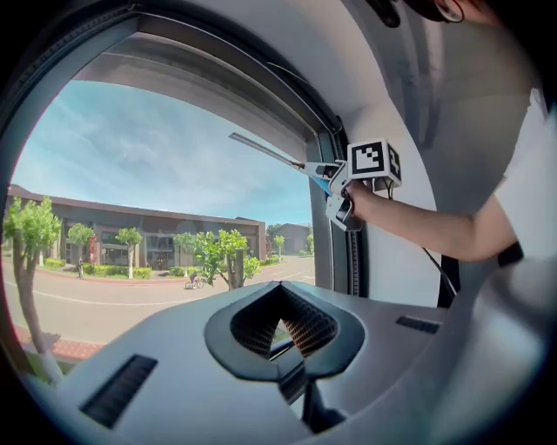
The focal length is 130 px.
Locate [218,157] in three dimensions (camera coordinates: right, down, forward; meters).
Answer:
(-0.177, -0.179, 0.349)

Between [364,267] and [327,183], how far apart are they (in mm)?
359

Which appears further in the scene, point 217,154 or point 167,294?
point 217,154

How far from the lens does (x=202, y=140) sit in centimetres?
31.7

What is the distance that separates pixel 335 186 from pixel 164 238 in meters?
0.390

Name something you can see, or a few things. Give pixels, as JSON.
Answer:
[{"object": "squeegee", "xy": [266, 149]}]

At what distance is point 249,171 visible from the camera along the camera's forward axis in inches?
16.04

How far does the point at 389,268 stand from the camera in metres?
0.355

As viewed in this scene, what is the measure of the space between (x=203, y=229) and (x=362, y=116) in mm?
740

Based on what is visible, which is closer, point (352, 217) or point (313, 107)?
point (352, 217)

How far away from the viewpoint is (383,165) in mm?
157

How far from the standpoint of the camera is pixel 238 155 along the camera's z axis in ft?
1.268

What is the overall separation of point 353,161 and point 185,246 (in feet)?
1.312

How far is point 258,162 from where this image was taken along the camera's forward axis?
0.428 meters

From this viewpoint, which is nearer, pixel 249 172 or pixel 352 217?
pixel 352 217

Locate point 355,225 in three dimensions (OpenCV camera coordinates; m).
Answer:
(0.156, 0.015, 0.245)

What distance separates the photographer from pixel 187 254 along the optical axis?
28.2cm

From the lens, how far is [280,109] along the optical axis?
41.0 cm
